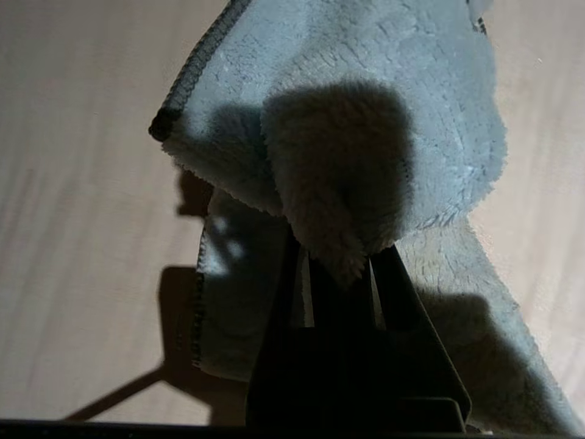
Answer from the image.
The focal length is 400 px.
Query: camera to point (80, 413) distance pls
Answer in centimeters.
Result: about 17.7 centimeters
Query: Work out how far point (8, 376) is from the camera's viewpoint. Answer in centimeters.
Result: about 17.6 centimeters
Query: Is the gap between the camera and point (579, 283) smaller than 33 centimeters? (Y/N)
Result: Y
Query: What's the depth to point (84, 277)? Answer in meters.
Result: about 0.171 meters
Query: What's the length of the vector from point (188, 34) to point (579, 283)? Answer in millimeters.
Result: about 193 millimeters
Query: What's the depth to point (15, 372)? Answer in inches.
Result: about 6.9 inches
